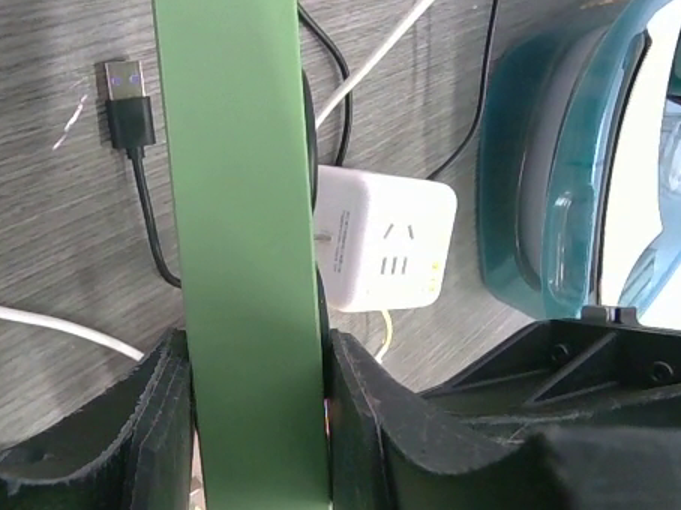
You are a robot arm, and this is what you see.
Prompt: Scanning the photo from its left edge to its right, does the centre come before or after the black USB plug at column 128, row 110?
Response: after

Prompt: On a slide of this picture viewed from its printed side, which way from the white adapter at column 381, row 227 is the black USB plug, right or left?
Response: left

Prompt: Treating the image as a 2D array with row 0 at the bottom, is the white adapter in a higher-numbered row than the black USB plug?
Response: no

